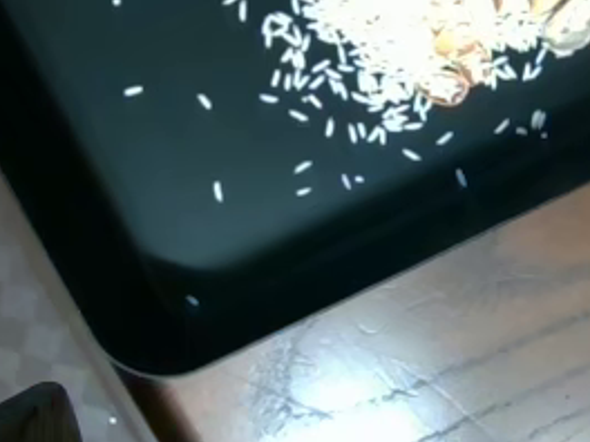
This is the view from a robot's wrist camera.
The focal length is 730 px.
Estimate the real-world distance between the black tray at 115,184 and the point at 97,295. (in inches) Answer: 1.7
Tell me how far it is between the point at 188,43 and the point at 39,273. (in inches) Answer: 4.0
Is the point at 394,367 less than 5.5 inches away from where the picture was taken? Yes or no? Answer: No.
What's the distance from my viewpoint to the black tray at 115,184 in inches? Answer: 11.0
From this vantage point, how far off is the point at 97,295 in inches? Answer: 10.2
